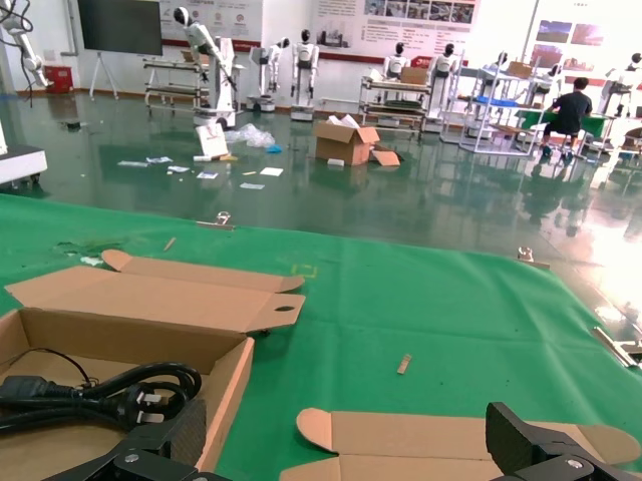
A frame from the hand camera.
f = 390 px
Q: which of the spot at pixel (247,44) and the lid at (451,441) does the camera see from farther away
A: the spot at pixel (247,44)
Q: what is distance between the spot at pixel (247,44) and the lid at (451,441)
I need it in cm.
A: Around 612.9 cm.
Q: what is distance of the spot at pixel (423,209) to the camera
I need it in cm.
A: The camera is 328.9 cm from the spot at pixel (423,209).
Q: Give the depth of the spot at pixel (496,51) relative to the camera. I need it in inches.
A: It's 198.1 in away.
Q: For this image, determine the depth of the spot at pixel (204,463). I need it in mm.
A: Close to 263 mm.
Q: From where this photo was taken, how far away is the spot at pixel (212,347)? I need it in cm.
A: It's about 39.2 cm away.
